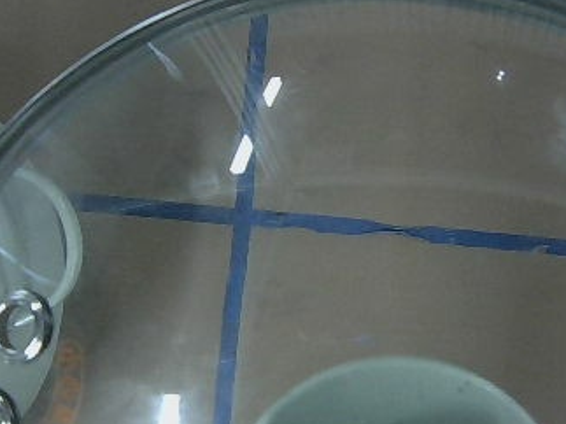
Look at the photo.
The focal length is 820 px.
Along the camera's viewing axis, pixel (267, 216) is 46.6 cm out.
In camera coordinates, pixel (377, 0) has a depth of 20.3 cm.
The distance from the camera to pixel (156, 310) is 44.8 cm.
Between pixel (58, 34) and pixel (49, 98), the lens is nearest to pixel (49, 98).
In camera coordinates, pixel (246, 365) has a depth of 45.9 cm.
